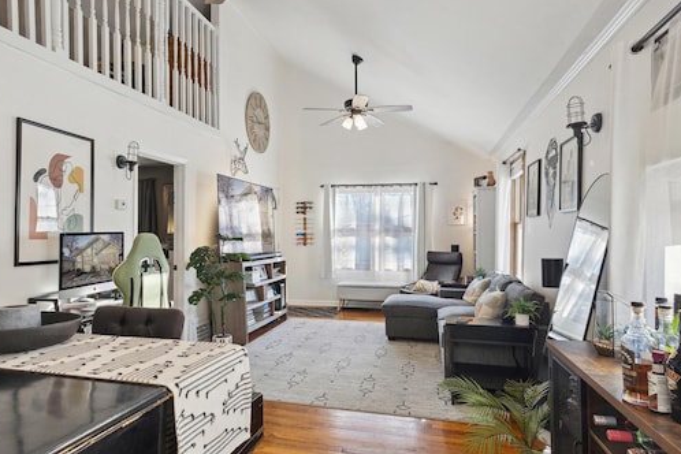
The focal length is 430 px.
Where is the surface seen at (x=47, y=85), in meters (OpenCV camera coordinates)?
(-2.01, -0.97, 2.81)

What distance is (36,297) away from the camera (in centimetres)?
267

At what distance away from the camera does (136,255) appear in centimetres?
267

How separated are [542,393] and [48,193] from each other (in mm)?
3297

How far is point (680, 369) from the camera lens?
3.85 ft

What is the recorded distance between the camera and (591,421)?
1649 mm

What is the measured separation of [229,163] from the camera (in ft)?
18.3

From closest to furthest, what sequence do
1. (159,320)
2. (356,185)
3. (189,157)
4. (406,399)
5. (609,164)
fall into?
1. (159,320)
2. (609,164)
3. (406,399)
4. (189,157)
5. (356,185)

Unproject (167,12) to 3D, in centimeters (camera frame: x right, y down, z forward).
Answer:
(-173, -213, 422)

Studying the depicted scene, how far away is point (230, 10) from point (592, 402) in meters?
5.90

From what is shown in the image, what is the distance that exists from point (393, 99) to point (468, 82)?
2.35 m

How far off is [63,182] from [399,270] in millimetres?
5484

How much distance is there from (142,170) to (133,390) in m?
5.99

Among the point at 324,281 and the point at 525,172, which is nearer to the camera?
the point at 525,172

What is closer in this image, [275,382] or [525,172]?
[275,382]

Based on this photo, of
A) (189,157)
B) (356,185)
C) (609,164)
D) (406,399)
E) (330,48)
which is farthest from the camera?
(356,185)

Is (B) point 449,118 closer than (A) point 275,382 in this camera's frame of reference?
No

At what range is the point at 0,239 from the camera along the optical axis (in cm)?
247

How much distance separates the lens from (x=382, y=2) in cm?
346

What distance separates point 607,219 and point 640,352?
1.26 metres

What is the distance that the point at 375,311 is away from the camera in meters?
7.16

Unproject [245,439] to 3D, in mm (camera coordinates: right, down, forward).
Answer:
(-236, 526, 1019)

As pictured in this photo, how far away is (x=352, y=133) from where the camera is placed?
762 centimetres
